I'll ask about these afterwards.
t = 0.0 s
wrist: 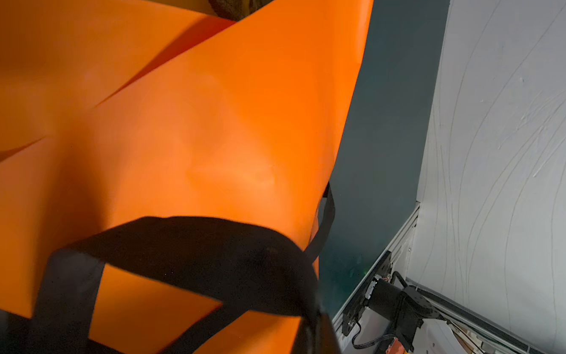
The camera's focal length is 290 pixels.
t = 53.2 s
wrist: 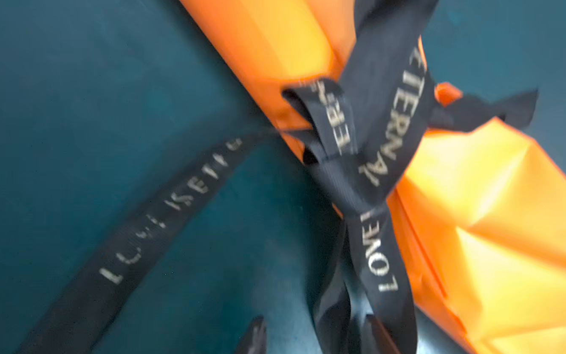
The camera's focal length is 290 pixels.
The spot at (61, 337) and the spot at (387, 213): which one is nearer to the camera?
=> the spot at (387, 213)
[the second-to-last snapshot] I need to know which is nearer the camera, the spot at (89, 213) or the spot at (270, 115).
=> the spot at (89, 213)
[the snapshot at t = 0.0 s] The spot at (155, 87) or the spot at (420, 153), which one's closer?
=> the spot at (155, 87)
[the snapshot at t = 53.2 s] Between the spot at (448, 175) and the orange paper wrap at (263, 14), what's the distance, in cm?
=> 11.7 cm
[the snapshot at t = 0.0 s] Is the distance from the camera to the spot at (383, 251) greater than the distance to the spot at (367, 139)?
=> yes
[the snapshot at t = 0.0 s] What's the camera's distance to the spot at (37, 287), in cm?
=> 13.4 cm
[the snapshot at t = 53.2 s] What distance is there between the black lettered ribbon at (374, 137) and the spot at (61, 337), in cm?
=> 15.8 cm
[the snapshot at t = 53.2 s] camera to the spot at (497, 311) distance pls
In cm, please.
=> 11.1 cm
